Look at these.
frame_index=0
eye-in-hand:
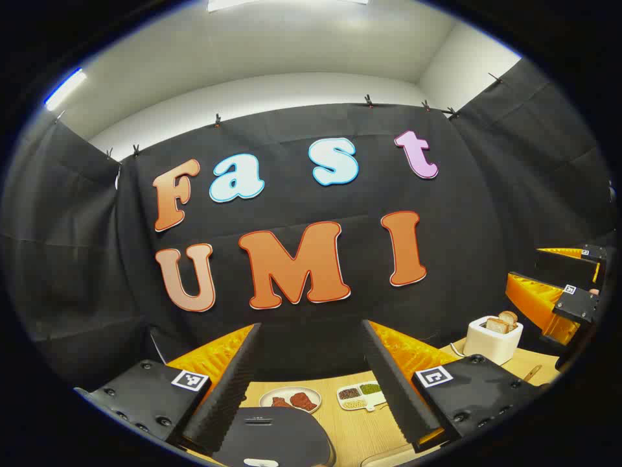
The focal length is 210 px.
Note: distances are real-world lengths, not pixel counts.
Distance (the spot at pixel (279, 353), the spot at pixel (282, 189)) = 719 millimetres
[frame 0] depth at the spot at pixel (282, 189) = 751 millimetres
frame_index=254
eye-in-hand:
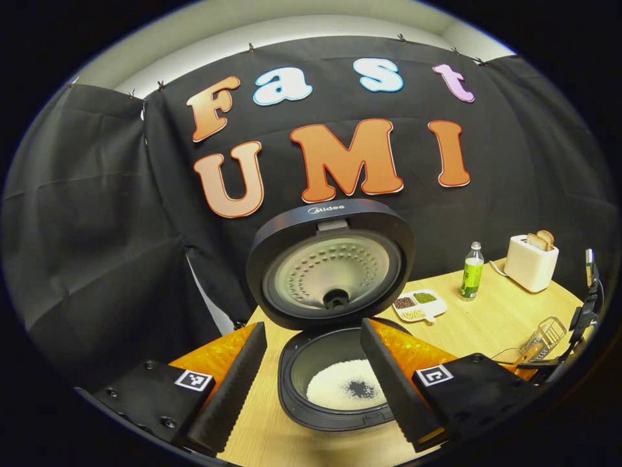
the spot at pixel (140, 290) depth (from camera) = 539 millimetres
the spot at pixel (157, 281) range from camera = 640 millimetres
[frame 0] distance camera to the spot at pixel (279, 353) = 672 millimetres
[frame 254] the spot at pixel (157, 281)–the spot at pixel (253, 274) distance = 692 millimetres
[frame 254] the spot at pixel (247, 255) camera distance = 861 millimetres
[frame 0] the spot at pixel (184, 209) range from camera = 751 millimetres
